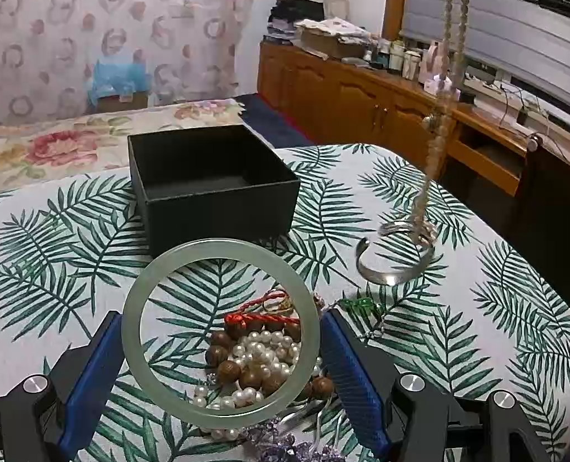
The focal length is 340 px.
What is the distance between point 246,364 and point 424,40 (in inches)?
80.88

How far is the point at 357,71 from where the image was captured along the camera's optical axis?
155.6cm

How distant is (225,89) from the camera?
2.148 meters

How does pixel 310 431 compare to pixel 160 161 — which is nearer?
pixel 310 431

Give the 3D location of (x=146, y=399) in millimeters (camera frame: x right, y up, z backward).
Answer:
(-76, -98, -168)

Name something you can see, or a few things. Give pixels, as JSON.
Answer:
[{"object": "pale green jade bangle", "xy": [136, 339]}, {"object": "silver cuff bracelet", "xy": [391, 261]}, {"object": "necklace", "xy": [447, 84]}]

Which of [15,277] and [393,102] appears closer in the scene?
[15,277]

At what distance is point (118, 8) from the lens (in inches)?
59.41

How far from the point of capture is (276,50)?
6.667 feet

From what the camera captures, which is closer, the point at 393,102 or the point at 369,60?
the point at 393,102

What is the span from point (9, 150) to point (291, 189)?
1165 millimetres

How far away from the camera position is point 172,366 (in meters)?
0.189

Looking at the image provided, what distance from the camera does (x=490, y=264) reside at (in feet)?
1.096

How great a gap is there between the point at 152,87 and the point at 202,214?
203.0cm

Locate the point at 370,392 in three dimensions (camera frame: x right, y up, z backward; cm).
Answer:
(2.3, -4.0, -7.7)

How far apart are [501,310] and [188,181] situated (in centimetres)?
35.3

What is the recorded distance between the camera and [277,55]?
2.032 metres

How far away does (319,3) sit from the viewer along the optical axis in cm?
193.6
